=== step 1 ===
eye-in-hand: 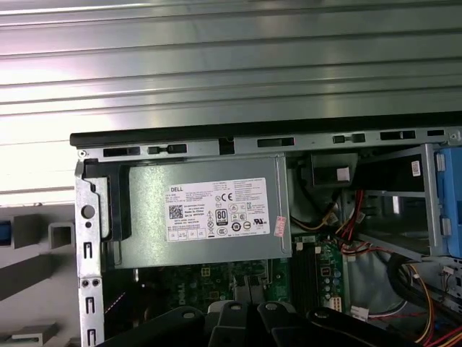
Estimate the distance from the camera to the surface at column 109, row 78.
14.9 in
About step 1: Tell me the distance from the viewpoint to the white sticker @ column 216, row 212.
8.5 in
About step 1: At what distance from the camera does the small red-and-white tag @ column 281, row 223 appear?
8.5 in
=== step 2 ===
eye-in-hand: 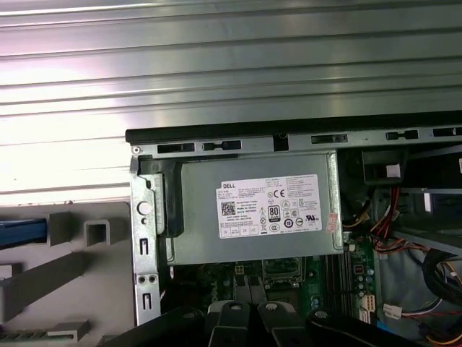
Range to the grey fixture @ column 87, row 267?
14.3 in
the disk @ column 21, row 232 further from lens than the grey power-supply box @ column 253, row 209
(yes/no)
yes
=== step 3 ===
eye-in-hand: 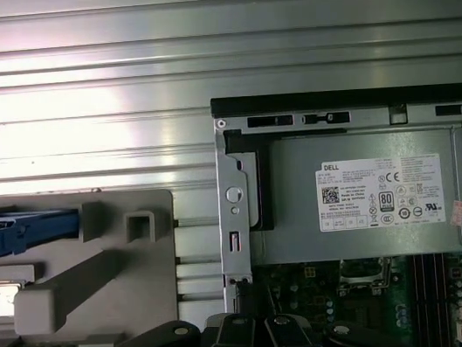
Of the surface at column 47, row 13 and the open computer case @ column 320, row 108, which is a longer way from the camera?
the surface at column 47, row 13
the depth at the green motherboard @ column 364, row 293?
13.7 in
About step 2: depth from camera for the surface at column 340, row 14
15.3 in
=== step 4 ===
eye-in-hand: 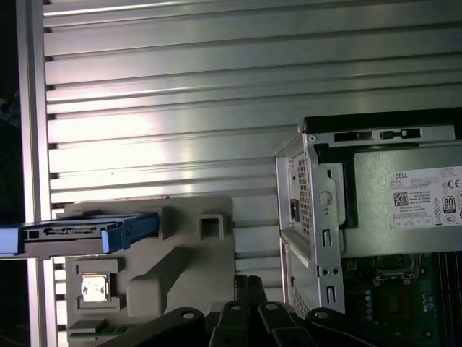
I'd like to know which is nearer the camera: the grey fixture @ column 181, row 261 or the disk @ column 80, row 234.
the disk
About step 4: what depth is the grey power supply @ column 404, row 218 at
8.1 in
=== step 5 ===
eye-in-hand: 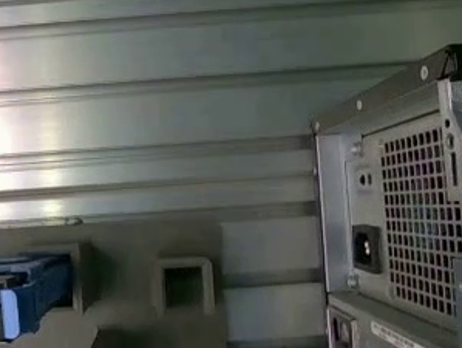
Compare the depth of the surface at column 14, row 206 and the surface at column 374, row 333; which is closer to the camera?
the surface at column 374, row 333
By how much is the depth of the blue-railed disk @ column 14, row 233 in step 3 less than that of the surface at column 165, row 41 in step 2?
5.7 in
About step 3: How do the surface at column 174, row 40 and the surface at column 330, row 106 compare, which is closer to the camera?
the surface at column 330, row 106
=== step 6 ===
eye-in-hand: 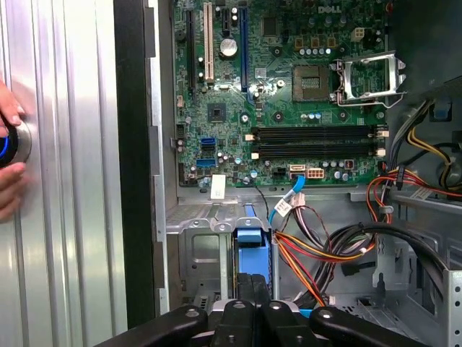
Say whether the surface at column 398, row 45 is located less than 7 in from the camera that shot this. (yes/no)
no
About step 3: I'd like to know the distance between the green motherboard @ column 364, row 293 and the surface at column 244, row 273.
8.1 in
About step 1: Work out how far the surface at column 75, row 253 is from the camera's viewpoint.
14.3 in
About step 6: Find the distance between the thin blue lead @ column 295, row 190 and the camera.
11.2 in
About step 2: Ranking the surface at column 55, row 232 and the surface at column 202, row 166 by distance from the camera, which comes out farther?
the surface at column 55, row 232
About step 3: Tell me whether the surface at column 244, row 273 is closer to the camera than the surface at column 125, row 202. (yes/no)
yes
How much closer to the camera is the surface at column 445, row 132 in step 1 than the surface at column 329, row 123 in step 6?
4.6 in
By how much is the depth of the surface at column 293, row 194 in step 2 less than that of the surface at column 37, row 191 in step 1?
6.1 in
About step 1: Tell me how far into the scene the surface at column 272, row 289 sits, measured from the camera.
13.8 in
